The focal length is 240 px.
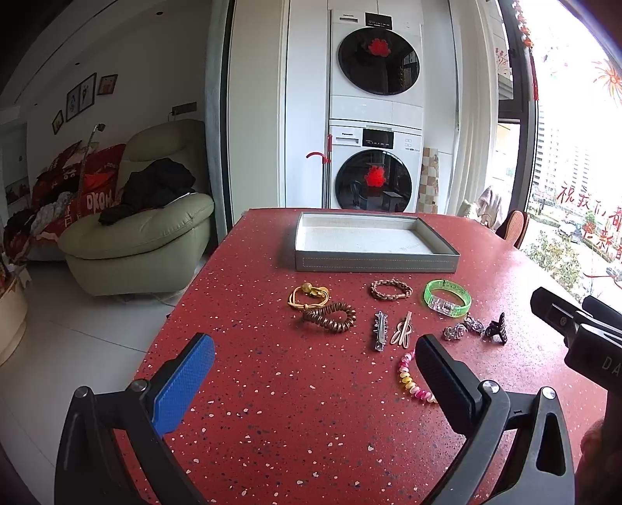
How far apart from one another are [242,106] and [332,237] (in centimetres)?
91.9

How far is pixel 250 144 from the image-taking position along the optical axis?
40.72 inches

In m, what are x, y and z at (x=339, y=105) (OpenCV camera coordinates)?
(0.148, -0.929, 1.165)

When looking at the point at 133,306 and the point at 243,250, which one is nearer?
the point at 243,250

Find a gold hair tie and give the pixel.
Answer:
(309, 296)

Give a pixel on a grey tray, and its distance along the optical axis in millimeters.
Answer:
(375, 262), 372 millimeters

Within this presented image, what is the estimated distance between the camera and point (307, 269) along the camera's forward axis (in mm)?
379

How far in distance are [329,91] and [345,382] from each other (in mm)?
1456

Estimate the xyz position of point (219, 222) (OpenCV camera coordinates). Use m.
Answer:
(-0.525, -0.243, 1.245)

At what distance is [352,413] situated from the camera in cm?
17.6

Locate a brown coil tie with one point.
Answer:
(331, 317)

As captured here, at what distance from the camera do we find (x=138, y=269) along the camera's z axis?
0.92 m

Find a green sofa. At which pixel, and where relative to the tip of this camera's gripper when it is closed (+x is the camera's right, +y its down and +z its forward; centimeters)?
(132, 237), offset (-81.3, -16.2, 72.0)

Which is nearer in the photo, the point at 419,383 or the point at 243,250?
the point at 419,383

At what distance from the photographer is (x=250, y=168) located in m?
1.10

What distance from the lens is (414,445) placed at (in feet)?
0.46

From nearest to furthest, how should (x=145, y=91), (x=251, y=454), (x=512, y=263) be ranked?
(x=251, y=454)
(x=512, y=263)
(x=145, y=91)

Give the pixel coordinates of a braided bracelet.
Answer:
(391,288)

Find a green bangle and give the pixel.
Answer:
[447, 297]

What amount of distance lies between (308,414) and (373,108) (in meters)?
1.48

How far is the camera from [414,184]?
4.567 feet

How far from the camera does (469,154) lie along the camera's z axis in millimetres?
1091

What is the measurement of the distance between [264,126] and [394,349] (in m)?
1.11
